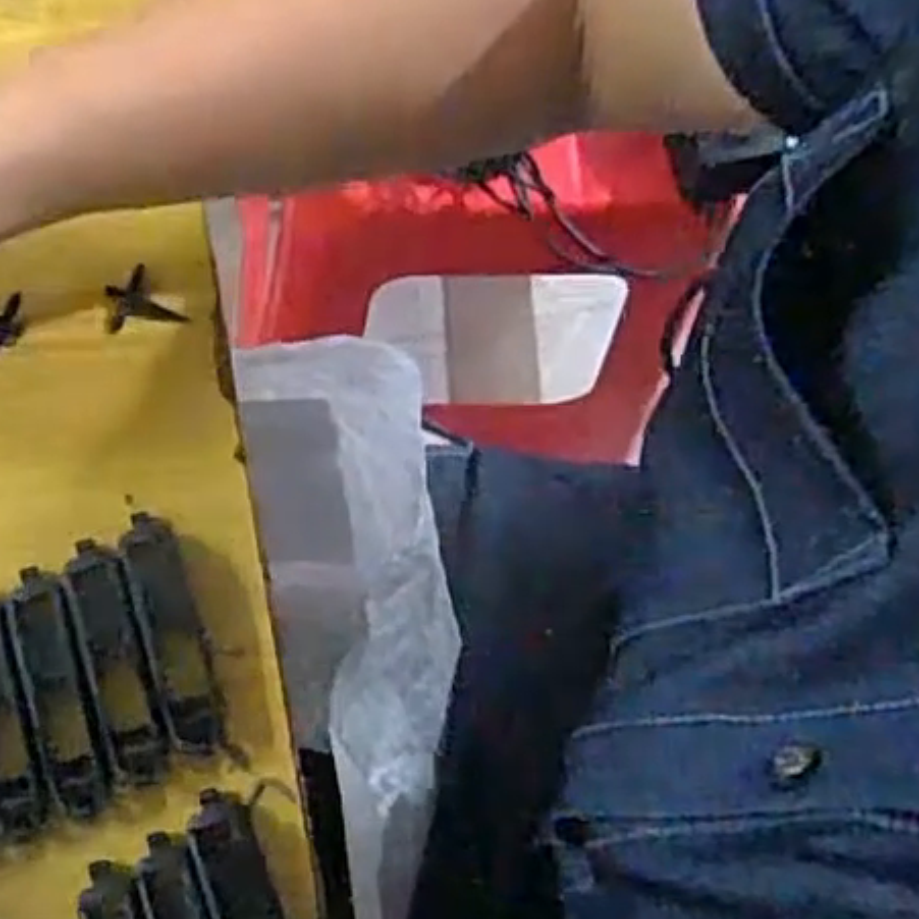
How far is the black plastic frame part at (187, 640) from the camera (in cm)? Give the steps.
Opposite edges: (135, 514), (207, 756)
True size ~ 7.6 cm
Apparent size = sqrt((207 - 135)**2 + (756 - 514)**2) = 252 px
Focal length ~ 1230 px
Depth = focal length * true size / apparent size = 1230 * 7.6 / 252 = 37.1 cm
